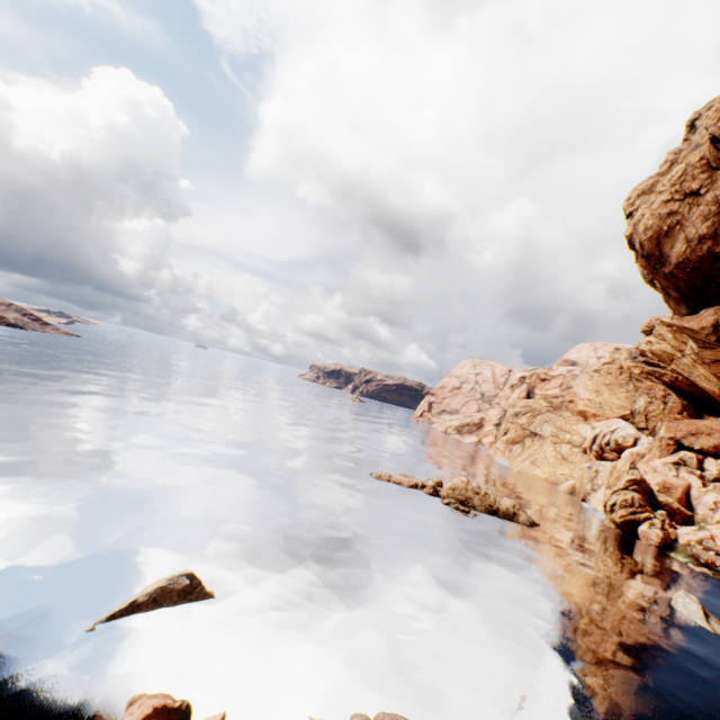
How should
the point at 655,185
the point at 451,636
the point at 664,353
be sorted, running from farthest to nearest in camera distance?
the point at 664,353
the point at 655,185
the point at 451,636

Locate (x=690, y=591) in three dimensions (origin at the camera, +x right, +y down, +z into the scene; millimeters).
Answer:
(26484, 18543, 28875)

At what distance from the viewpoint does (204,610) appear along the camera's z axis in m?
14.1

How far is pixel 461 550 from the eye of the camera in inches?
1015

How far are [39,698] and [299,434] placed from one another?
43.1 metres

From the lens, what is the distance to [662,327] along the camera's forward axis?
56.5 metres

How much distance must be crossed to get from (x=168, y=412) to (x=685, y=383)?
74889 millimetres

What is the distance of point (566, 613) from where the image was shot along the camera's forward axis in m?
20.7

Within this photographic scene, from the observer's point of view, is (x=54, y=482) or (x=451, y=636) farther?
(x=54, y=482)

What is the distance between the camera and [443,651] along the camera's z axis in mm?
15125

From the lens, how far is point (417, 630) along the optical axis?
52.6 ft

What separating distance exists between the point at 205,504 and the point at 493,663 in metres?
17.9

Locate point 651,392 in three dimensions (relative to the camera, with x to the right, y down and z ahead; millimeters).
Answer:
(48023, 5274, 59219)

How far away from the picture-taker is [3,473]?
68.3 ft

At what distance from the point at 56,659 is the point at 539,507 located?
4656 cm

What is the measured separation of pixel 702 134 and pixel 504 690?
118ft

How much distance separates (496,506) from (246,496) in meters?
24.5

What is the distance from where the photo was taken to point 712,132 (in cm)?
2075

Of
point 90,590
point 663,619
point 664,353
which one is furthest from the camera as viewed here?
point 664,353

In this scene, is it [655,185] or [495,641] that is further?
[655,185]

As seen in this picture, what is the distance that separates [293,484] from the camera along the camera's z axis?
31.0m

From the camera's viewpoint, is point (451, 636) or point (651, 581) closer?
point (451, 636)

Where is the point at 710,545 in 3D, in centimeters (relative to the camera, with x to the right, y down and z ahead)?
(3653, 1929, 3753)
